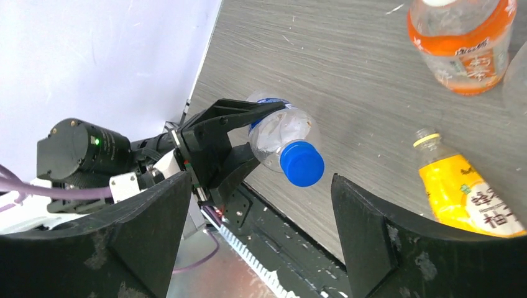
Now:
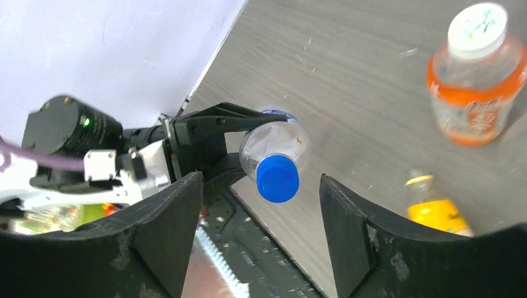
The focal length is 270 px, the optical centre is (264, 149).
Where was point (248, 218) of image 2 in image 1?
[265, 207]
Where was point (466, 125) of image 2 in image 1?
[463, 74]
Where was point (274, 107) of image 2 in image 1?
[270, 94]
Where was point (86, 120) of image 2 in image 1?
moved
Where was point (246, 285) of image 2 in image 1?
[274, 272]
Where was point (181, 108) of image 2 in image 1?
[184, 113]
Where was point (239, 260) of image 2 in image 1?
[264, 250]
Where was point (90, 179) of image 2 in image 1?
moved
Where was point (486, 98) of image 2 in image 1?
[473, 42]
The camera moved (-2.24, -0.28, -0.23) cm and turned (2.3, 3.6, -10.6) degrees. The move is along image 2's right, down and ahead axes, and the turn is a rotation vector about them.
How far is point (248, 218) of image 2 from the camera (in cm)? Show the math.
Same point in image 1: (265, 207)
Lens distortion: small
Corrected for the turn = (265, 207) rotated by (-2.3, -3.6, 10.6) degrees = (236, 216)
Shift in x = 236 - 248 = -12 px
Pixels from centre = 236 - 264 = -28 px
Depth = (focal length · move right - pixels from centre · move ahead) / shift = (270 · (-2.24) - (-28) · (-0.23)) / (-12) = (-604.8 - 6.44) / (-12) = -611.24 / (-12) = 50.9 cm
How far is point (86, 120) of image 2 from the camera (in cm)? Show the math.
Same point in image 1: it moved, so can't triangulate
Estimated depth ≈ 22.3 cm
